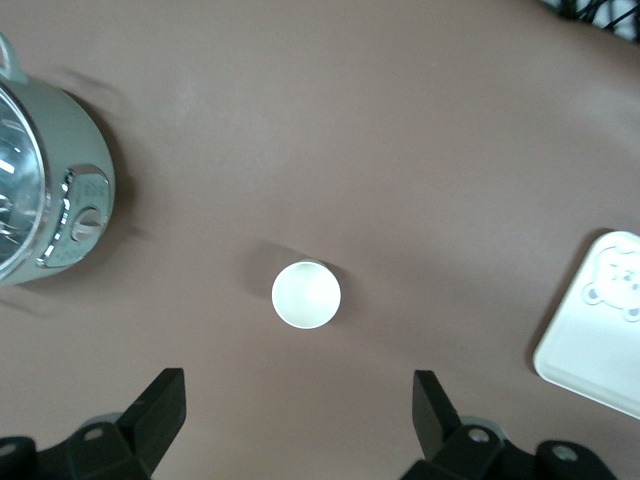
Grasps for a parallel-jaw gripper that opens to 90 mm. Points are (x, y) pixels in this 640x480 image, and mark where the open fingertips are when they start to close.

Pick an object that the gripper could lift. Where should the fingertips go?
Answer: [[270, 280], [344, 294]]

